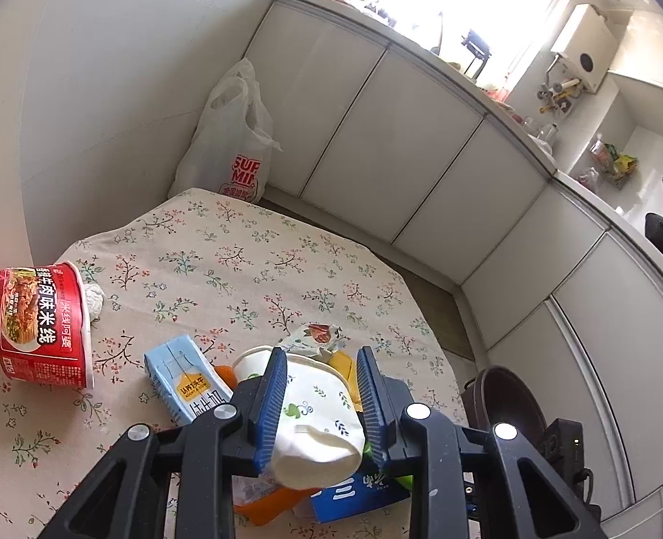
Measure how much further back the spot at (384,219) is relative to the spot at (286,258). That's about 63.5 cm.
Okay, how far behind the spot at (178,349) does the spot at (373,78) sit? Looks like 55.6 cm.
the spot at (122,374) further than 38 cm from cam No
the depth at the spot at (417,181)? Estimated at 98.1 cm.
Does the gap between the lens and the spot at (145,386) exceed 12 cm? Yes
